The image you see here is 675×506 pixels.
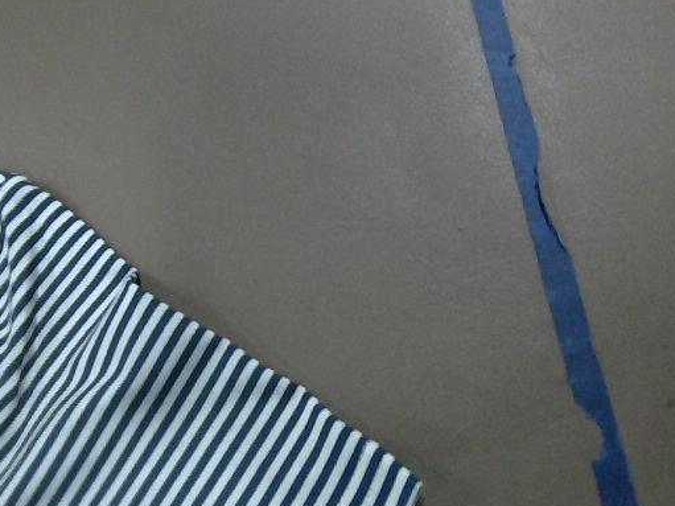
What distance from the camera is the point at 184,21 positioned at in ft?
0.81

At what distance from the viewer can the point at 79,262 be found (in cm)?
23.1

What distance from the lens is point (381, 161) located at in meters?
0.21

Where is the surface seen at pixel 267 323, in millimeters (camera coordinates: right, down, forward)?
(-24, 24, 214)

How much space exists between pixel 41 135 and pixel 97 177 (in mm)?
34

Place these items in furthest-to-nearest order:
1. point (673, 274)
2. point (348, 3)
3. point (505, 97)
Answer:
point (348, 3)
point (505, 97)
point (673, 274)

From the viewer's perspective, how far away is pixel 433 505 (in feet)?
0.62

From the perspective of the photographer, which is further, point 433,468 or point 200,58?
point 200,58

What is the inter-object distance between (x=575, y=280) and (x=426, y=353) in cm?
5.2

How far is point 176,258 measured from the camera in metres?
0.23

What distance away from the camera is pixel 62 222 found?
23.4 cm

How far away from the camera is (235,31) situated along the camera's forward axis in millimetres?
239

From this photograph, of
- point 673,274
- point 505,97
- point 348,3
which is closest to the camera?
point 673,274

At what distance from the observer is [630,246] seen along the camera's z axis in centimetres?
19.0

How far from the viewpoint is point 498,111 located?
0.21m

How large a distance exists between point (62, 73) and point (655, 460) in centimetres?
25.9

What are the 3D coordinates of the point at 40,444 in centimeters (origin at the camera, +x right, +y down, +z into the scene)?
(-10.3, 6.7, 21.5)

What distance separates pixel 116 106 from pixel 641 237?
0.20 metres

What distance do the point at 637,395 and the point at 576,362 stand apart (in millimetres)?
19

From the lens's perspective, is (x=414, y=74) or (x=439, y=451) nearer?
(x=439, y=451)

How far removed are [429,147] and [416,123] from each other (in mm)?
10

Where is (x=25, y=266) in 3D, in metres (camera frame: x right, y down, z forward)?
(-0.116, 0.005, 0.229)

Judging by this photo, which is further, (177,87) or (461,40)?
(177,87)
